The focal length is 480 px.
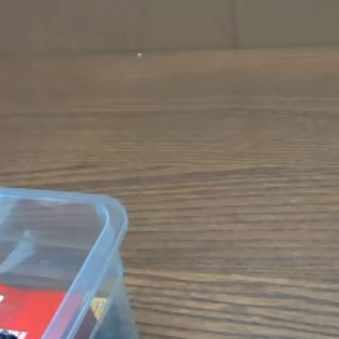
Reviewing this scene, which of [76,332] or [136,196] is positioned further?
[136,196]

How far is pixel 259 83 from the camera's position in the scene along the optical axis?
20.83 inches

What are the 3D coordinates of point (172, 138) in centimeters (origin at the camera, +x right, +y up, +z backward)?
(0.4, 2.9, -46.4)

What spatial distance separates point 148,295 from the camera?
12.36 inches

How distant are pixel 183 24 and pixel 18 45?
23.2cm

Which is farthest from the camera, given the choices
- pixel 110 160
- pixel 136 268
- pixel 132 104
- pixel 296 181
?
pixel 132 104

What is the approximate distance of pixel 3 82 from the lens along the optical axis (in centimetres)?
63.3

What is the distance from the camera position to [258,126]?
457mm

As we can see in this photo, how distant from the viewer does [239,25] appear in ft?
1.950

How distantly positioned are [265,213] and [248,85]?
21.6 cm

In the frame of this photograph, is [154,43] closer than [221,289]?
No

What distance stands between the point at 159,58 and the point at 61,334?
1.585 ft

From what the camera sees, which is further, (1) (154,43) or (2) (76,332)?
(1) (154,43)

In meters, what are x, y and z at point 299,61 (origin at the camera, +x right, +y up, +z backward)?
(0.155, 0.129, -0.560)

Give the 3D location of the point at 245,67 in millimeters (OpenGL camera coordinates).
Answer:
(90, 121, -567)

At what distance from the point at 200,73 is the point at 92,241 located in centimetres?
35.9

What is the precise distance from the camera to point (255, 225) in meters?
0.347

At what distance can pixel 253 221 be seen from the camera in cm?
35.2

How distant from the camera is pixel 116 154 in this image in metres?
0.458

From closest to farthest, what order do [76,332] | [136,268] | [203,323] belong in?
1. [76,332]
2. [203,323]
3. [136,268]

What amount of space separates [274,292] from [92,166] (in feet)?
0.712

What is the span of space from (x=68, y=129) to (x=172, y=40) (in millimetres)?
203

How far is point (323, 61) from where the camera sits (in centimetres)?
55.1
